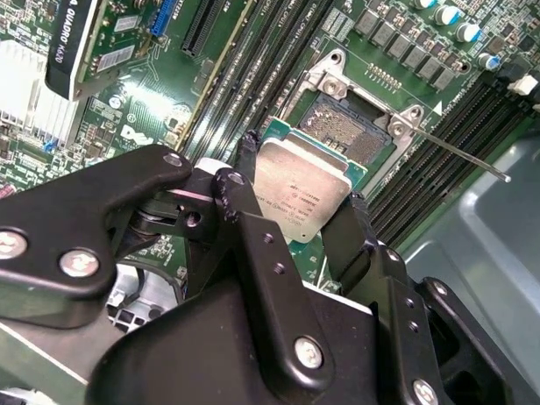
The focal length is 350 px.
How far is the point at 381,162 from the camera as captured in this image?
8.35 inches

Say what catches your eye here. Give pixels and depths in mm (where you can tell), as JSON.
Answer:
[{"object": "thin locking lever", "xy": [466, 156]}, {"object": "cpu", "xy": [304, 190], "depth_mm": 146}]

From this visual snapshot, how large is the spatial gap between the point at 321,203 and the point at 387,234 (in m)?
0.109

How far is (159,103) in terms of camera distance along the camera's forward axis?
19.7 cm

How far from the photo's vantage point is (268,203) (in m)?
0.150

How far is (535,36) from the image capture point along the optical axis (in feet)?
0.575

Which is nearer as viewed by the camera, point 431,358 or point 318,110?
point 431,358

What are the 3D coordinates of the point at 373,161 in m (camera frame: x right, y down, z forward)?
(0.062, -0.025, 0.210)

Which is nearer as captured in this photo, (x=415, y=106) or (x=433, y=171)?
(x=415, y=106)

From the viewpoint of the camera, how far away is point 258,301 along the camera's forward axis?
0.070 meters

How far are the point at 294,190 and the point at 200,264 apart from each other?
2.25 inches

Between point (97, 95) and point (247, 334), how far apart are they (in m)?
0.180

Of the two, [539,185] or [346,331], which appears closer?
[346,331]

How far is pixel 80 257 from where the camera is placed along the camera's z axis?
2.45 inches

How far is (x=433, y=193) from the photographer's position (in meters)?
0.223

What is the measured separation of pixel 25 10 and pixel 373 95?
7.28 inches

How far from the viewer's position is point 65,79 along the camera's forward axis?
12.5 cm

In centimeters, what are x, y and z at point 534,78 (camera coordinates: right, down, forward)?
(13.1, -6.1, 16.9)
